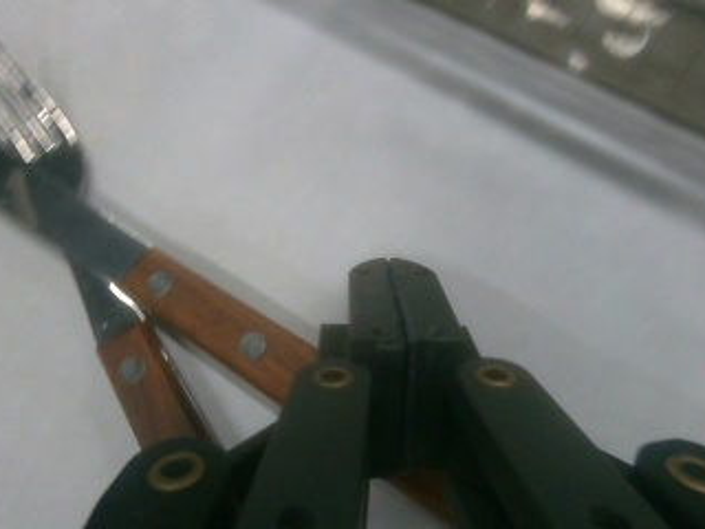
Operator: I want to know how far the knife at pixel (115,258) is from the camera. In m, please.
Robot: 0.100 meters from the camera.
Operator: how far the fork at pixel (45,150) from the knife at pixel (115,258)
In m, please.
Robot: Just about 0.061 meters.
Operator: Report the depth value at the fork at pixel (45,150). In m, please.
Robot: About 0.135 meters from the camera.
Operator: What's the straight distance from the point at (194,433) over to the point at (168,210) in m?
Robot: I'd say 0.067 meters.
